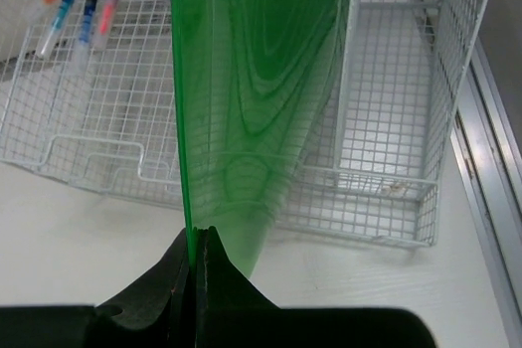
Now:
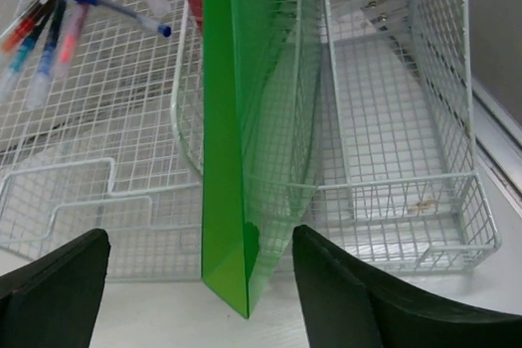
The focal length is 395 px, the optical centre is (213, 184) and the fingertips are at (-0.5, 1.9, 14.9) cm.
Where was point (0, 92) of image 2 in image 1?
[44, 50]
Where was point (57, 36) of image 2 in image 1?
out of view
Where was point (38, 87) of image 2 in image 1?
[79, 54]
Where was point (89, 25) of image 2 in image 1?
out of view
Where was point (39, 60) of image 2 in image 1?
[79, 21]
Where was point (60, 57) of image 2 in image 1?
[99, 28]
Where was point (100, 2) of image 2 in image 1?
out of view
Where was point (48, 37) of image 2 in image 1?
out of view
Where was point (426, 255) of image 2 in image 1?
[379, 238]
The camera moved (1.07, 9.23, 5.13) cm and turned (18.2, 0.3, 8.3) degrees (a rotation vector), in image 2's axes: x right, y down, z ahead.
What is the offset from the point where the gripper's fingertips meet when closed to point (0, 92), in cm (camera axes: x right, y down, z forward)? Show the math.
Match in image 1: (44, 50)
Lens distortion: small
With the camera's turn undone = (44, 50) rotated by (-18.2, -0.3, -8.3) degrees = (41, 204)
Disparity in y = 204 - 92 = 112 px
Pixels from centre = 204 - 184 = 20 px
Depth = (focal length · move down - pixels from centre · move ahead) / disparity = (395 · 9.23 - 20 · 5.13) / 112 = (3645.85 - 102.6) / 112 = 3543.25 / 112 = 31.6 cm
Right of the camera ≈ -17.3 cm
Down from the camera ≈ -7.5 cm
Offset = (right, down, depth) - fingertips = (-17.3, -7.5, 31.6) - (-0.5, 1.9, 14.9) = (-16.8, -9.4, 16.7) cm
Between the fingers? no
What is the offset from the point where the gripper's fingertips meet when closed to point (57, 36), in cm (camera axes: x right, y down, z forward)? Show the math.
Match in image 1: out of view, so can't triangulate
Estimated depth ≈ 33.4 cm
Right of the camera ≈ -13.4 cm
Down from the camera ≈ -12.7 cm
Offset = (right, down, depth) - fingertips = (-13.4, -12.7, 33.4) - (-0.5, 1.9, 14.9) = (-12.9, -14.6, 18.5) cm
Between the fingers? no
